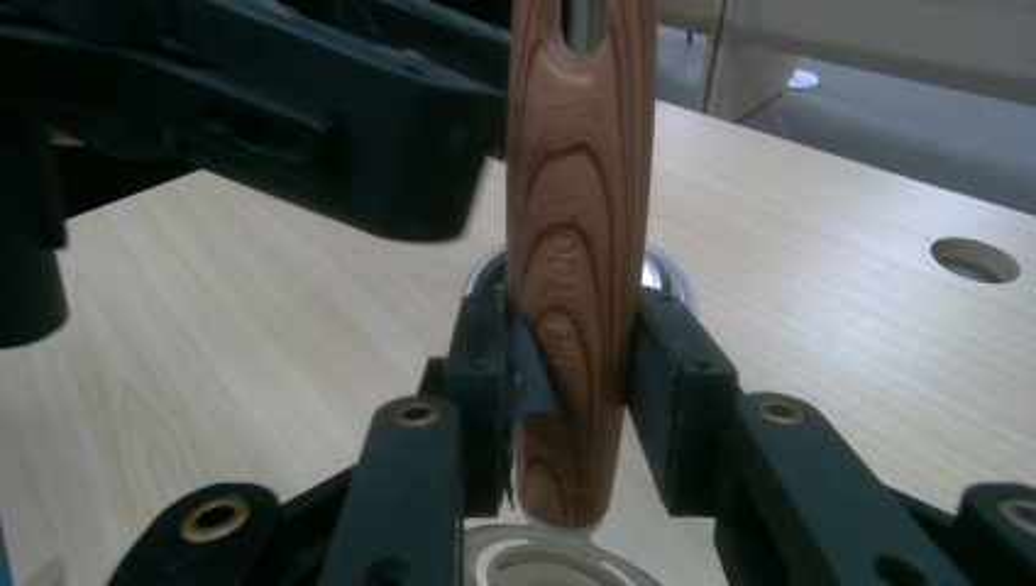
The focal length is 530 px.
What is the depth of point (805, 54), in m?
1.607
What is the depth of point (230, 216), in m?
0.429
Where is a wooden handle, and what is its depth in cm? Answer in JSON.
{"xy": [580, 128], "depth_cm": 7.9}
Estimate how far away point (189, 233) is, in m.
0.414
